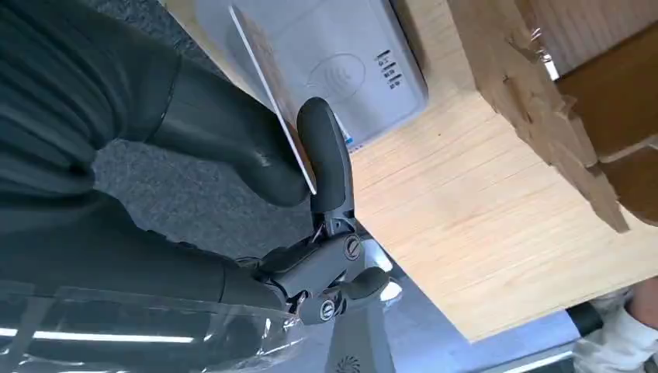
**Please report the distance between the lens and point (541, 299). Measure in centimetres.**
Roughly 46.3 centimetres from the viewpoint.

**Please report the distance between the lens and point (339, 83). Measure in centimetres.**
Roughly 18.8 centimetres from the viewpoint.

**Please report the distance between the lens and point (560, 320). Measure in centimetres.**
Roughly 221.5 centimetres from the viewpoint.

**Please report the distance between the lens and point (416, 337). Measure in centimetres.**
Roughly 222.6 centimetres from the viewpoint.

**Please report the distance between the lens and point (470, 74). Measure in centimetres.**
Roughly 22.7 centimetres from the viewpoint.

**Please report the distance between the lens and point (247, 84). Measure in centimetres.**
Roughly 20.1 centimetres from the viewpoint.

